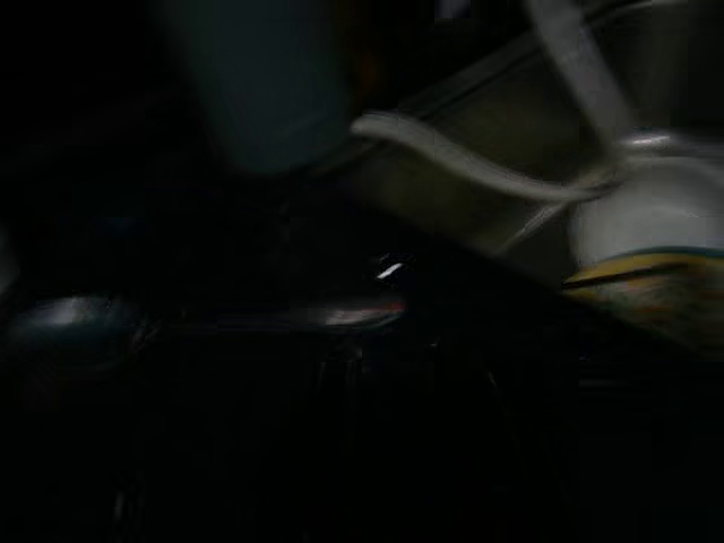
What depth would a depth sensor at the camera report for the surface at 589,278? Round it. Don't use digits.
eighteen inches
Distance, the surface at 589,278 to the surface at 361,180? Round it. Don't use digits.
ten inches
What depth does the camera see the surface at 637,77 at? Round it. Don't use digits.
twenty-two inches
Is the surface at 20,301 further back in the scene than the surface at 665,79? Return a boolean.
false
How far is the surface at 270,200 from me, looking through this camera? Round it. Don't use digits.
thirteen inches
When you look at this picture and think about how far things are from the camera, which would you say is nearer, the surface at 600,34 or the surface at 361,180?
the surface at 361,180
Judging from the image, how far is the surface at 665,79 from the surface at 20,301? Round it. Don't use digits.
twenty-eight inches
